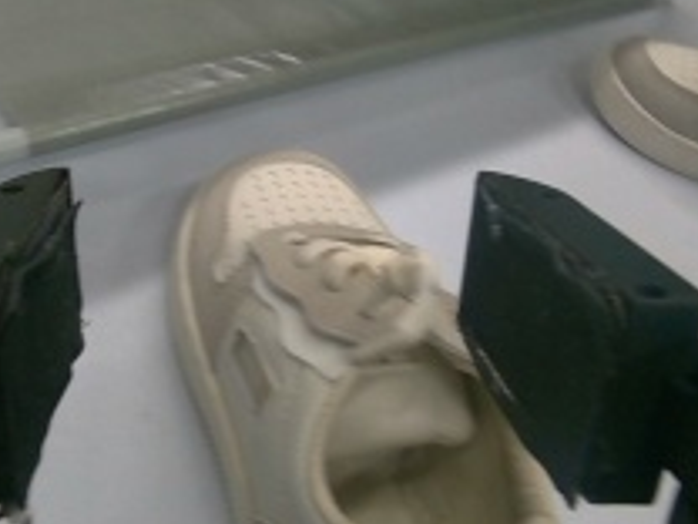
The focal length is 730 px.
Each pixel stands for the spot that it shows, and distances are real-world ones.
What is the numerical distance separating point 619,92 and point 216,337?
278 mm

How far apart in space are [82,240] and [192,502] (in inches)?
3.64

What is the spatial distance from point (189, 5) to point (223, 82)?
0.055 meters

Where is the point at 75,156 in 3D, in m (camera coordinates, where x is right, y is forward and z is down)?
(-0.099, 0.252, -0.038)

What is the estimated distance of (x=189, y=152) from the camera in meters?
0.273

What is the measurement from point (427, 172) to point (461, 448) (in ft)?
0.533

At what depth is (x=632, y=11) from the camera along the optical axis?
1.601 ft

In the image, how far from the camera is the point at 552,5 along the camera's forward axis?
0.449 metres

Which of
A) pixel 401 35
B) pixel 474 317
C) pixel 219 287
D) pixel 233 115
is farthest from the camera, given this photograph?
pixel 401 35

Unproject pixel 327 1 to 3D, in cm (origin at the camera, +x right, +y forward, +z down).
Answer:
(-1.2, 36.5, -13.1)

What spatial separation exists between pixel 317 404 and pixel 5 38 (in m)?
0.205

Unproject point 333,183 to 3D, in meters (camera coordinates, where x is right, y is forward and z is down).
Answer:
(-0.006, 0.240, -0.026)

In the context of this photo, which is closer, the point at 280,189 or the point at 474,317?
the point at 474,317

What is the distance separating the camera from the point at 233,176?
9.11 inches

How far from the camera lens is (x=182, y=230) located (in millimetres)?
232

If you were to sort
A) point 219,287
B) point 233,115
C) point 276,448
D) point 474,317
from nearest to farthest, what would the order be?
point 474,317 → point 276,448 → point 219,287 → point 233,115

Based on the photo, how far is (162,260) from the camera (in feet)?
0.791

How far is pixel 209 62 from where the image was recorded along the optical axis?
0.303m

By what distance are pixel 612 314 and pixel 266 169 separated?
163 mm

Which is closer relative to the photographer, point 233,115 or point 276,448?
point 276,448

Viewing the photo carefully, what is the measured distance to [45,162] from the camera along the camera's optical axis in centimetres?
24.5

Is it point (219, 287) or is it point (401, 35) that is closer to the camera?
point (219, 287)

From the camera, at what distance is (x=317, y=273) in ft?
0.605
